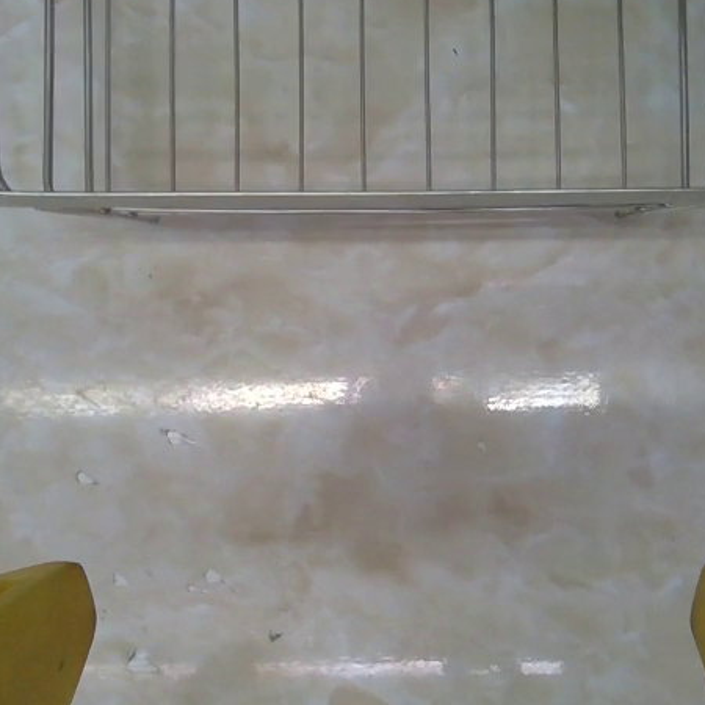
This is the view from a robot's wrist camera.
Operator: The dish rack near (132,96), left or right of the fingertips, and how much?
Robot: Estimate: 13.1 centimeters left.
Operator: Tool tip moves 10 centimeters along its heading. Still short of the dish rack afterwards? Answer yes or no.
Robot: yes
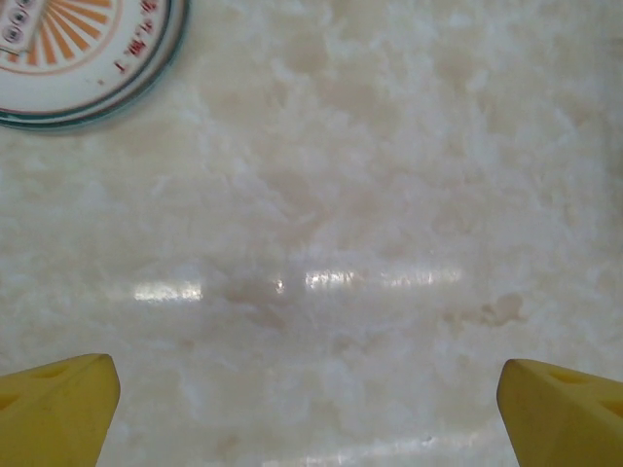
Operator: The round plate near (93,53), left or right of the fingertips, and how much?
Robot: Estimate: 15.0 centimeters left.
